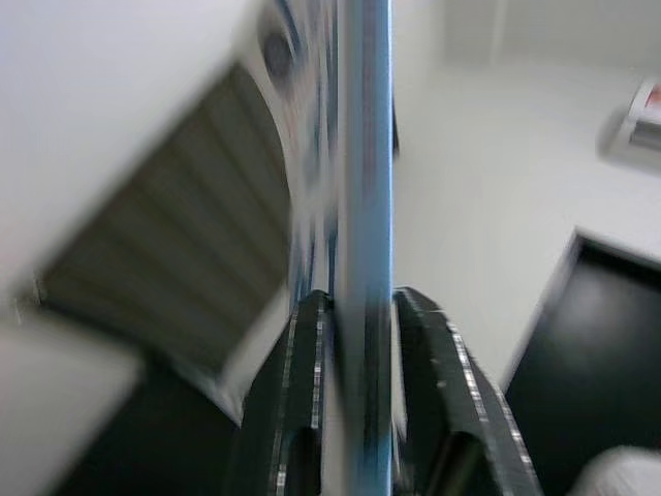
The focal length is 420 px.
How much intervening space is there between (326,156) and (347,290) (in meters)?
0.045

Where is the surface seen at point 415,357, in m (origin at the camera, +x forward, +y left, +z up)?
(0.081, -0.016, -0.021)

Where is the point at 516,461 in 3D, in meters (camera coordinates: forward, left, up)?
(0.062, -0.027, -0.032)

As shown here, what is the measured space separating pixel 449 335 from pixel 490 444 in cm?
2.1

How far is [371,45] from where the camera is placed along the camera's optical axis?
0.106 meters

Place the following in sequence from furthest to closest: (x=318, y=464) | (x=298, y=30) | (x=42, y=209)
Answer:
(x=42, y=209)
(x=298, y=30)
(x=318, y=464)

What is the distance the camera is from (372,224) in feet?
0.324

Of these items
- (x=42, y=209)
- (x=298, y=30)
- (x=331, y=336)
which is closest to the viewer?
(x=331, y=336)

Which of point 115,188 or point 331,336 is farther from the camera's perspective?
point 115,188

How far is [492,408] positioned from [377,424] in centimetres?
3.3

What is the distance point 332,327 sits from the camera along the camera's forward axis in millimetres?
98

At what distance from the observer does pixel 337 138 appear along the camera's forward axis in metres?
0.107

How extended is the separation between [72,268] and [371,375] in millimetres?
935

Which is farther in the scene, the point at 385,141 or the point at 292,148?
the point at 292,148

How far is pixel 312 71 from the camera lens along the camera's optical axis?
145mm

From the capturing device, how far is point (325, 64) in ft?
0.407

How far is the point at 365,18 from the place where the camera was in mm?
107

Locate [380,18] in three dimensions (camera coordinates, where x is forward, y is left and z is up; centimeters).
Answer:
(10.7, -1.3, 5.8)

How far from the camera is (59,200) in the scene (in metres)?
0.818

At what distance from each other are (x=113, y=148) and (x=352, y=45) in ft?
2.893

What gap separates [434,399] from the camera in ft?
0.235
